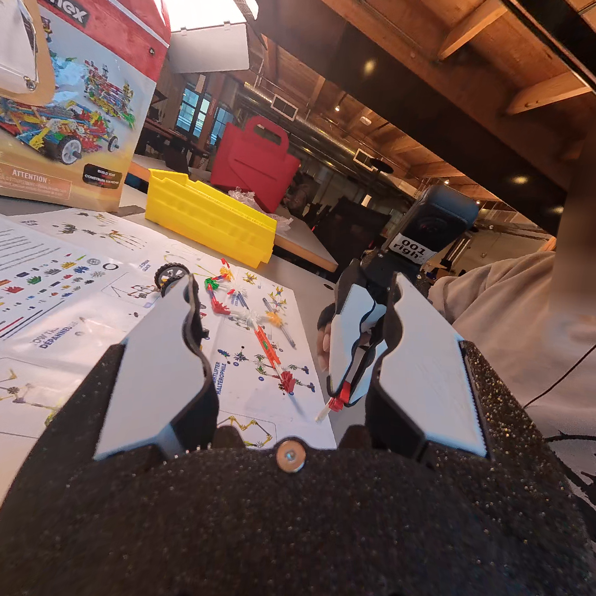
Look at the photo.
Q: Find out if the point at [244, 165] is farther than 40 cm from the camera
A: Yes
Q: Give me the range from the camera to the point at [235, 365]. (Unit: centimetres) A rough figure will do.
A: 29 cm
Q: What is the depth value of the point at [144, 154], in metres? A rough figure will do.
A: 3.15 m
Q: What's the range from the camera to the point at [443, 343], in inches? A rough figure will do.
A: 3 in
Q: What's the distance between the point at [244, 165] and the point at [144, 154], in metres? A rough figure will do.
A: 2.98 m
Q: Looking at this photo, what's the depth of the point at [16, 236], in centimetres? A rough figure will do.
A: 29 cm
